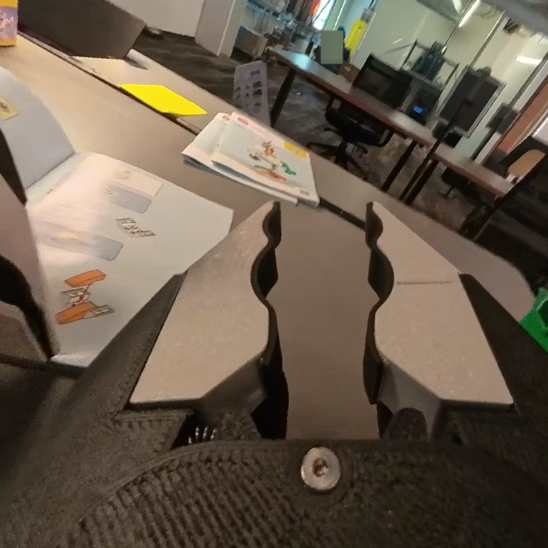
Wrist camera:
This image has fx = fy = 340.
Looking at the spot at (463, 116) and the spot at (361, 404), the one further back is the spot at (463, 116).
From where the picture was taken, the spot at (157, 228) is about 0.246m away.
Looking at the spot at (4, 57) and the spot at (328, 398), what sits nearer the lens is the spot at (328, 398).
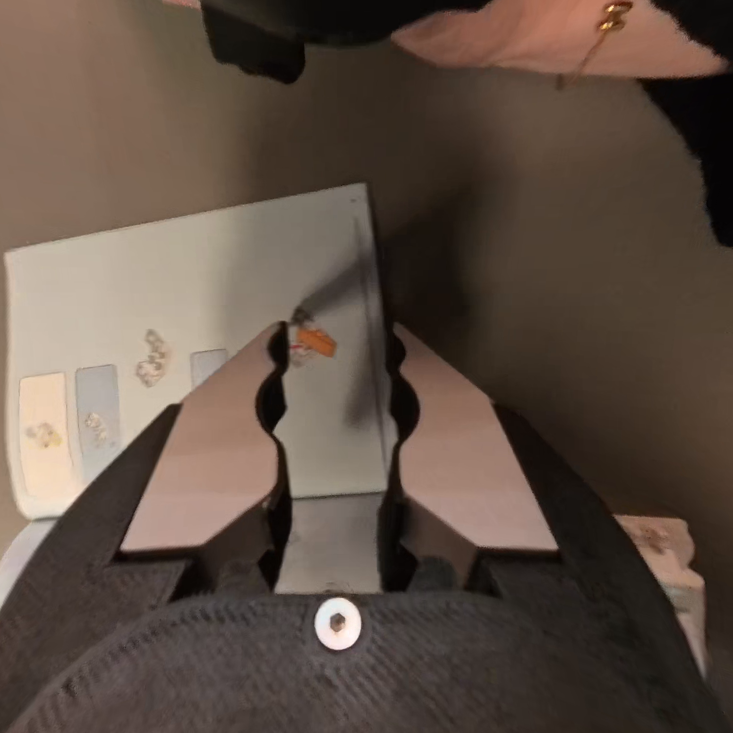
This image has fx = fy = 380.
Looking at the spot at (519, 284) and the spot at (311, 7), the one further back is the spot at (519, 284).
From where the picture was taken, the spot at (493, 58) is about 0.124m away.
